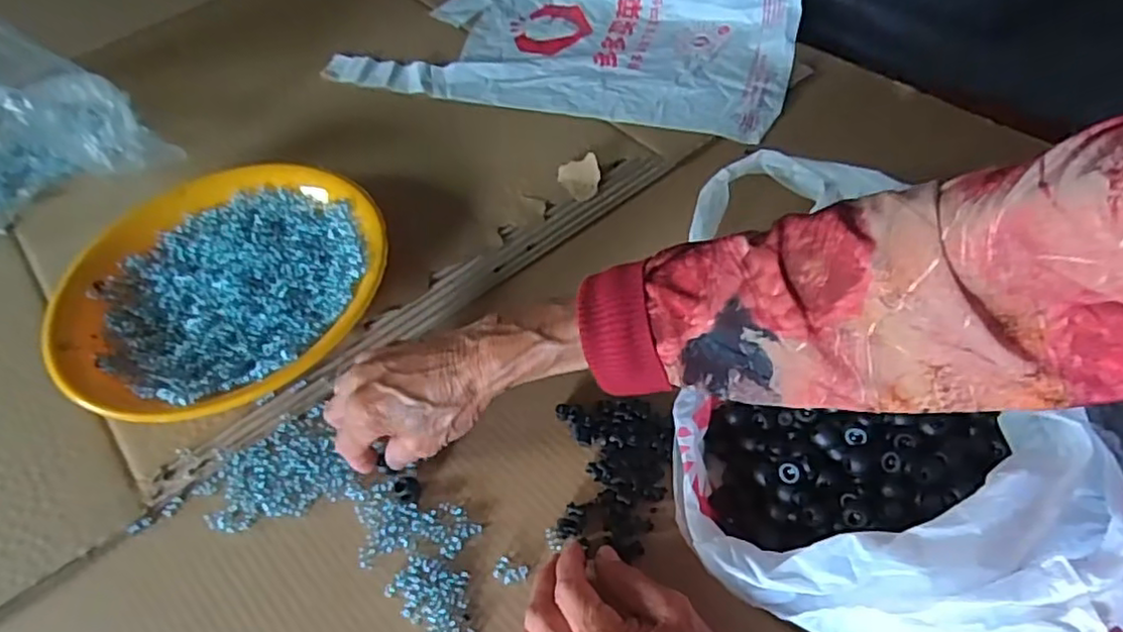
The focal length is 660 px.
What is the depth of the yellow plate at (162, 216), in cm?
50.9
